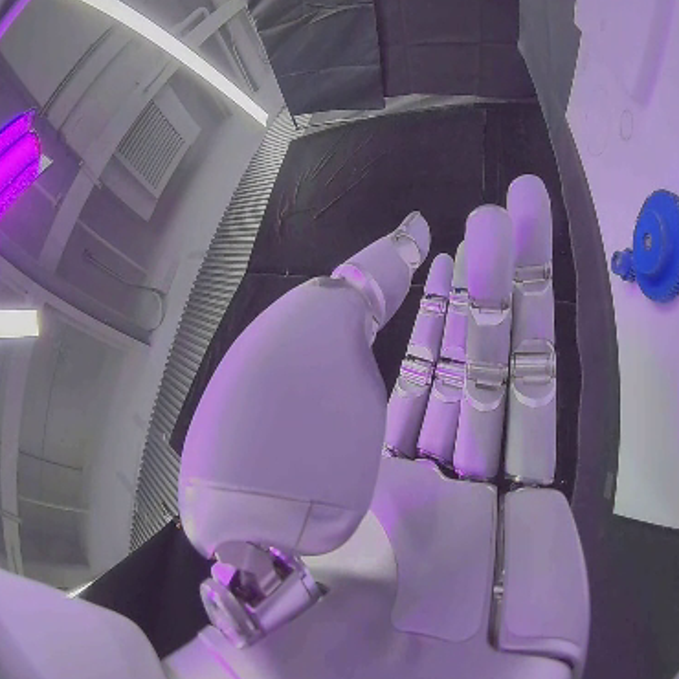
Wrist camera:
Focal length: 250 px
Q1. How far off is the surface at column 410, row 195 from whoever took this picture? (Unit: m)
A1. The depth is 0.855 metres.

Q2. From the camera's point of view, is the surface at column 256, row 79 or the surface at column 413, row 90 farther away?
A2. The surface at column 256, row 79.

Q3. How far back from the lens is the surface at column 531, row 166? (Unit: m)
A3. It's 0.642 metres away.

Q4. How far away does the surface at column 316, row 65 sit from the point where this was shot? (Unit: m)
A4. I'd estimate 0.977 metres.

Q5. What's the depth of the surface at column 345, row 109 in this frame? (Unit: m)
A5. The camera is 1.157 metres from the surface at column 345, row 109.

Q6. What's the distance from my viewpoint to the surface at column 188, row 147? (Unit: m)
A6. Around 1.675 metres.

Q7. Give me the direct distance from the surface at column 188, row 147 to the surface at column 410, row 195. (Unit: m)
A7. About 1.968 metres.

